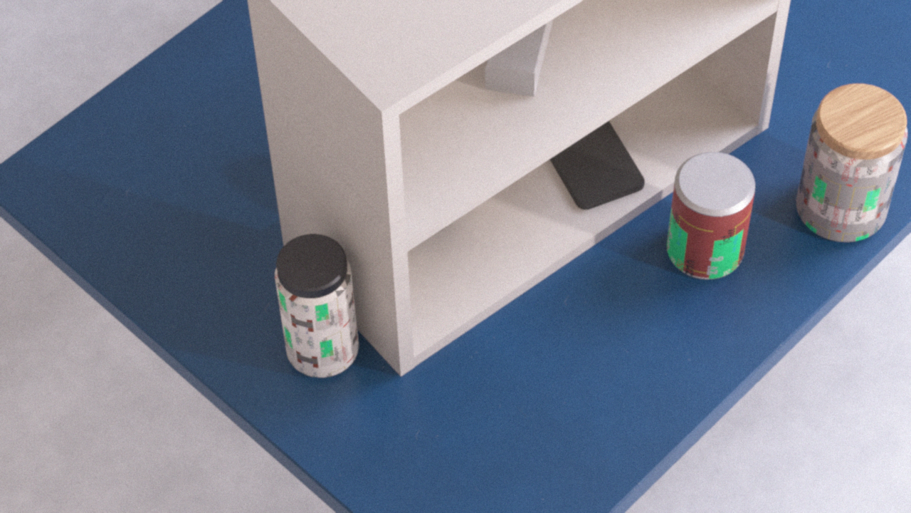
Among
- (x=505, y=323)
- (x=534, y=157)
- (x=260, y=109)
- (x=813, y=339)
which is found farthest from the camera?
(x=813, y=339)

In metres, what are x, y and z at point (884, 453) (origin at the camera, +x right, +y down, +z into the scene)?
(0.538, 0.247, 2.544)

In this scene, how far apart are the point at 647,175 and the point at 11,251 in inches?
43.15

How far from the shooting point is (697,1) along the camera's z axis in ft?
6.136

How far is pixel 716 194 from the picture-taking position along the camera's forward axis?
185.6 cm

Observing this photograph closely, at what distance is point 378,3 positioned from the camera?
1.627 m

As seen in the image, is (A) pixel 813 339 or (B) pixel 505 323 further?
(A) pixel 813 339

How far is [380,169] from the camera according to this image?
1632 mm

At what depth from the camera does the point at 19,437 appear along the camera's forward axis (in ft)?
8.454

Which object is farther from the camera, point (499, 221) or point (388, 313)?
point (499, 221)

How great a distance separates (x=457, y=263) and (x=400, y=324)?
142 millimetres

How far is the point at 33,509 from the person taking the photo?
8.258 ft

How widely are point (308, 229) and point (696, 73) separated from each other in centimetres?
45.7

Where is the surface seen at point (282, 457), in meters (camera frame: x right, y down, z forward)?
(-0.157, 0.182, 1.841)

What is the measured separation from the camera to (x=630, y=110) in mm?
2036

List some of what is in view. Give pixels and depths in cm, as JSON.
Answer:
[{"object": "can", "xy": [710, 214], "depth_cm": 184.7}]

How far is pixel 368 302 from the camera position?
183.9 cm

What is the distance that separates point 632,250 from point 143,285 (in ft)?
1.545
